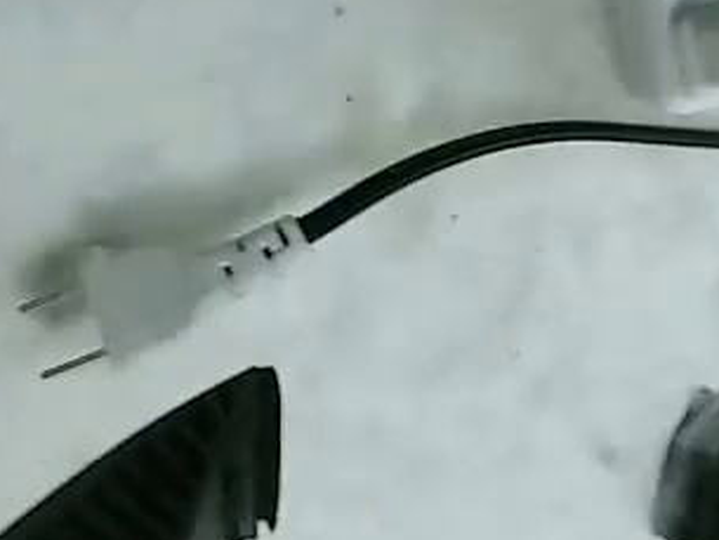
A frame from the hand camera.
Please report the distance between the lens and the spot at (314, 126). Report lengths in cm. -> 18.8 cm
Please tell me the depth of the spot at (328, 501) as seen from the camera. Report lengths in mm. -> 208 mm
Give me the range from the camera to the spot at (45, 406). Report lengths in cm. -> 19.9 cm
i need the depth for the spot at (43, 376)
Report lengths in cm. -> 19.7 cm
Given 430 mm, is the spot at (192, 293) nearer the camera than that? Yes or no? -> yes
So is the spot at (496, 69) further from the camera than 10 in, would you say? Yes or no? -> no
